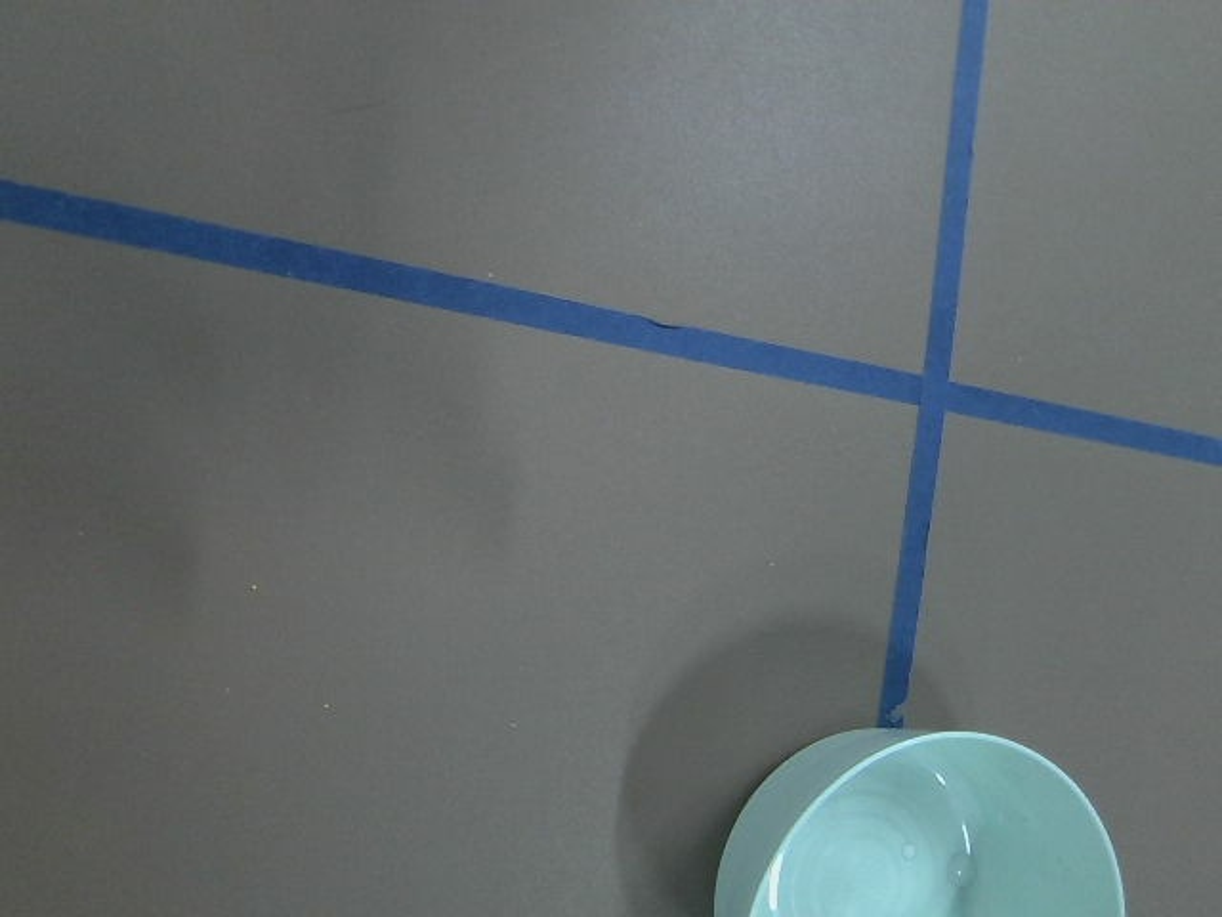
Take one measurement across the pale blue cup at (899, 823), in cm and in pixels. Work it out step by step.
Real size ≈ 10.2 cm
Edge pixels: (737, 823), (1100, 823)
Size in the image = 1100 - 737 = 363 px
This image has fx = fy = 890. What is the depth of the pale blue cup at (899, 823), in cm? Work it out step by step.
Depth = focal length * real size / size in the image = 890 * 10.2 / 363 = 25.0 cm
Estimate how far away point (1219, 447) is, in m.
0.320
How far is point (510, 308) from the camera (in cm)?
25.3
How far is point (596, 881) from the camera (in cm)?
25.9
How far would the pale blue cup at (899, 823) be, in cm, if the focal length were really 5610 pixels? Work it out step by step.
Depth = focal length * real size / size in the image = 5610 * 10.2 / 363 = 157.6 cm
